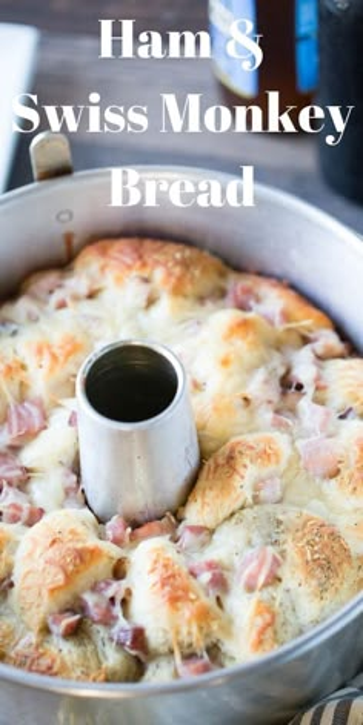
How far back from the lens is the pan center tube? Report lengths in millimetres. Tell me briefly.
Approximately 860 millimetres.
Find the distance between the biscuit dough piece at (59,564) and the pan handle at (49,155). Report lengths in millimetres. Tell me briefly.
Roughly 237 millimetres in a straight line.
Estimate the true distance between the pan center tube at (136,432) and the surface at (100,372). Report lengths in millimetres. Tell me briefly.
About 46 millimetres.
Under 2000 millimetres from the camera, the pan handle?
Yep.
Please compare the surface at (148,91) and the biscuit dough piece at (59,564) and say which is nearer to the camera. Tell me briefly.
The biscuit dough piece at (59,564), by the look of it.
